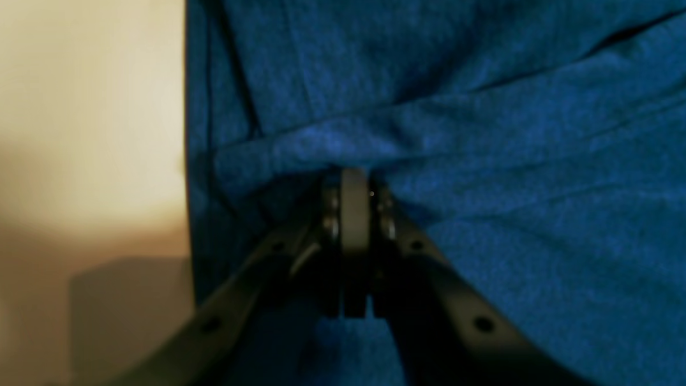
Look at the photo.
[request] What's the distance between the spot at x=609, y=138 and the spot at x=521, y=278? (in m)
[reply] 0.059
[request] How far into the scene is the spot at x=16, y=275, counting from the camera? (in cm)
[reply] 11.5
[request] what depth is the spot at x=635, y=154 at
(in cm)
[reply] 12.6
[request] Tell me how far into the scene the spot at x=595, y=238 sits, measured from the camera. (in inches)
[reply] 5.0
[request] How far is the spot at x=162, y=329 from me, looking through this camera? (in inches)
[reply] 4.7
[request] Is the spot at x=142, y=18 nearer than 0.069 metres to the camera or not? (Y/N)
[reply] N
